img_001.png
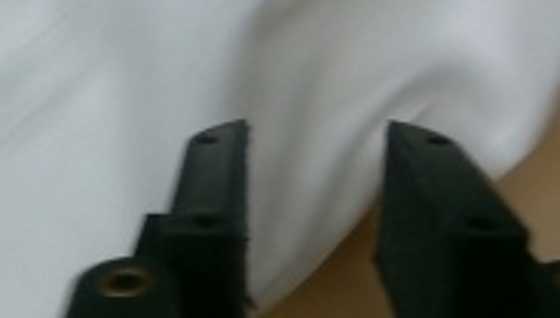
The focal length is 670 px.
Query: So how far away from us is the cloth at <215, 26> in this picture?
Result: The camera is 165 mm from the cloth at <215, 26>.
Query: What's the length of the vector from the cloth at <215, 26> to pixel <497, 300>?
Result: It comes to 108 mm.
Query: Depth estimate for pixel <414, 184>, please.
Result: Roughly 91 mm from the viewpoint.
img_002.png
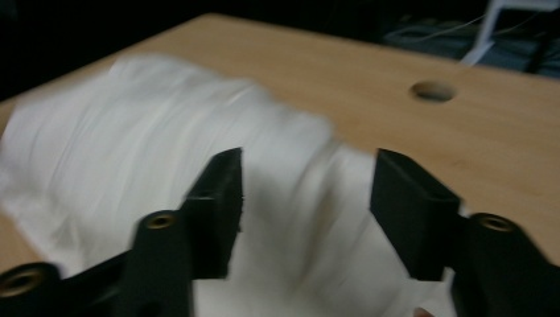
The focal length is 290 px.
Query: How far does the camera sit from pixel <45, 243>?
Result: Pixel <45, 243> sits about 222 mm away.
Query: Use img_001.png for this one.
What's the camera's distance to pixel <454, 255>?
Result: I'd estimate 77 mm.
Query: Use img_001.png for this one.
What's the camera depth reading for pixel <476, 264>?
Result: Estimated at 77 mm.
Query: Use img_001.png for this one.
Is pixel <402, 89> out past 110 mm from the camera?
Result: yes
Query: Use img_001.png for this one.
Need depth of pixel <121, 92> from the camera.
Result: Approximately 175 mm.
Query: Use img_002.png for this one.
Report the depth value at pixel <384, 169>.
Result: It's 97 mm away.
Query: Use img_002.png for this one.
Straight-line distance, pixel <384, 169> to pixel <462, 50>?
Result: It's about 1892 mm.
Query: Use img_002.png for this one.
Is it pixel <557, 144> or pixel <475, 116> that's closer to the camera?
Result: It's pixel <557, 144>.
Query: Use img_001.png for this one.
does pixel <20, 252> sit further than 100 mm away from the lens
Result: yes
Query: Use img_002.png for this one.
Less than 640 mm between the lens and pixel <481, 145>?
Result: yes
